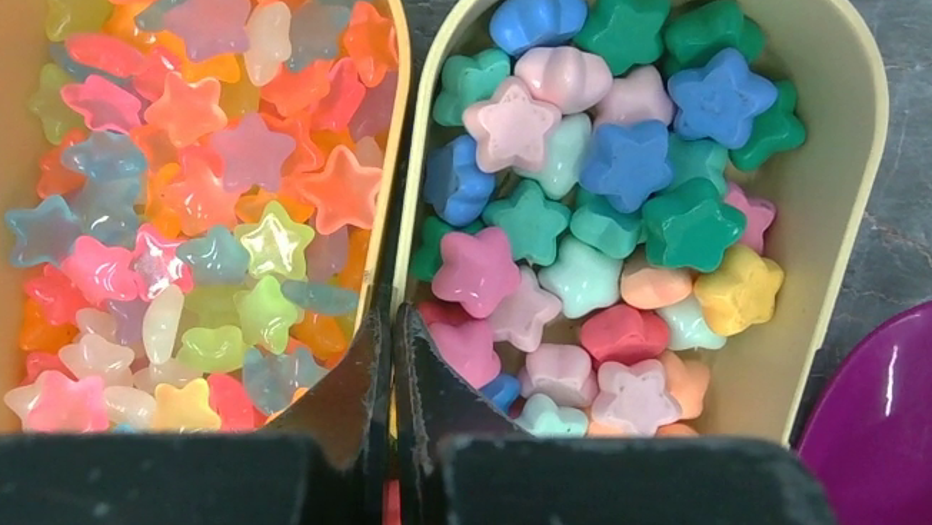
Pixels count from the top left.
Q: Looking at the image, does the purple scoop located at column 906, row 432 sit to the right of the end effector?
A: Yes.
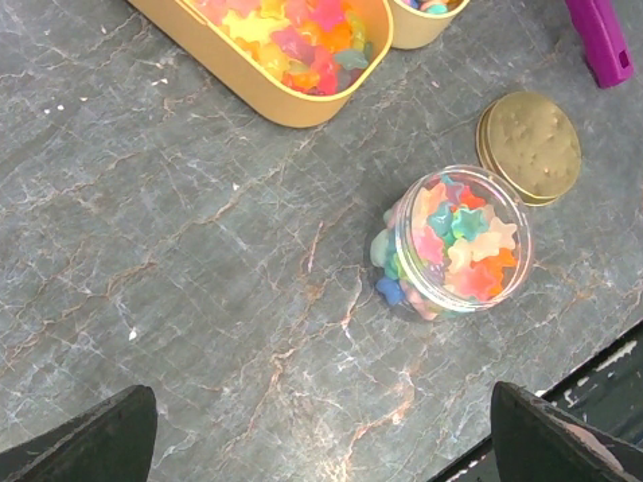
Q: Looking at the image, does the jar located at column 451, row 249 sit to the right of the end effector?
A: Yes.
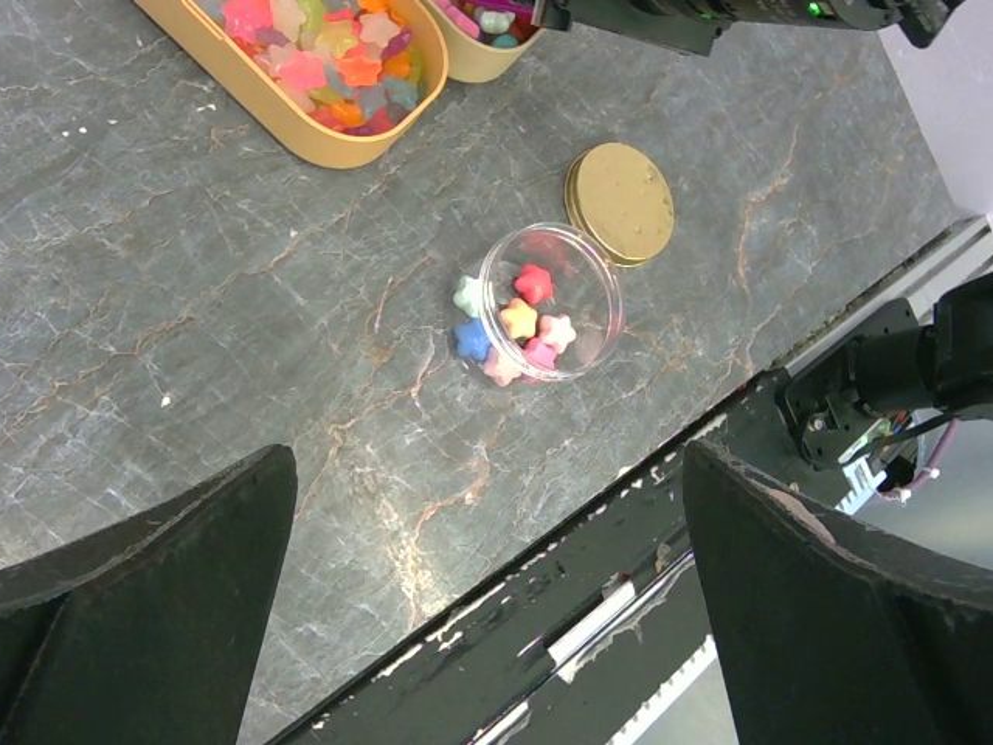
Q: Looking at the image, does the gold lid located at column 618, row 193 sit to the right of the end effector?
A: Yes.
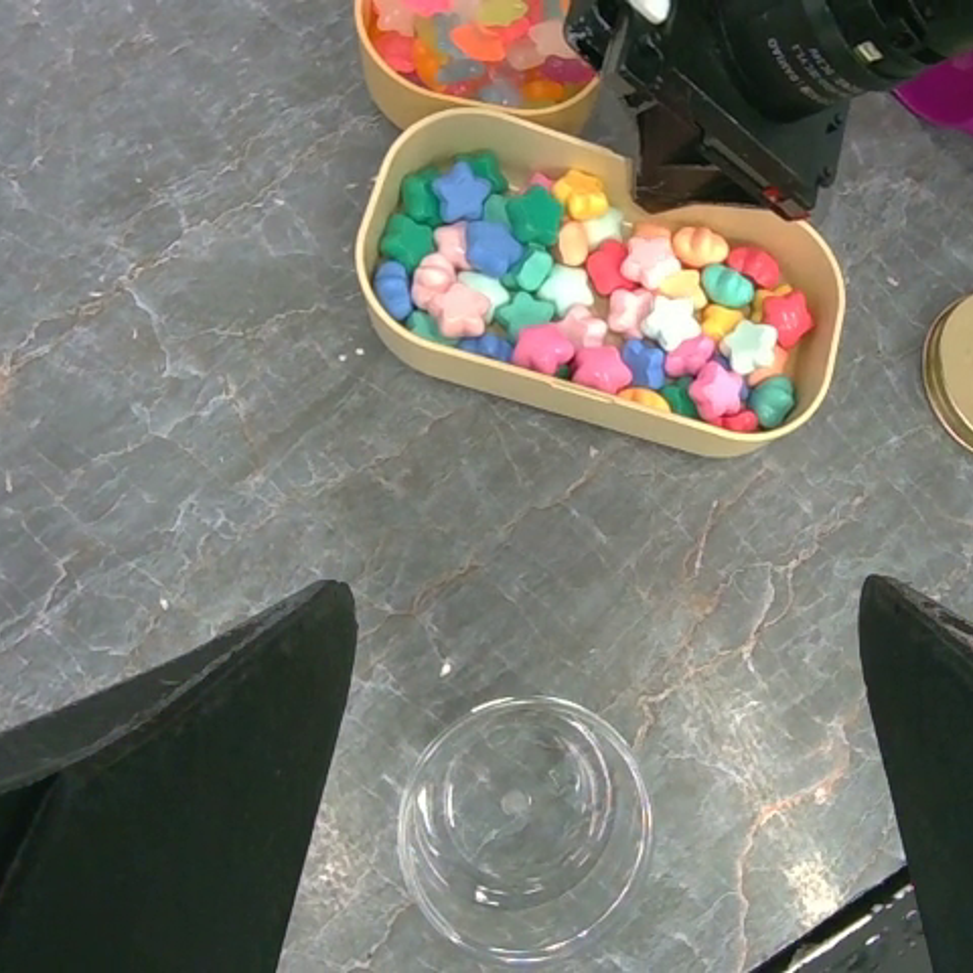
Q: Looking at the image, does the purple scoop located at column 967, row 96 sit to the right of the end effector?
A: Yes.
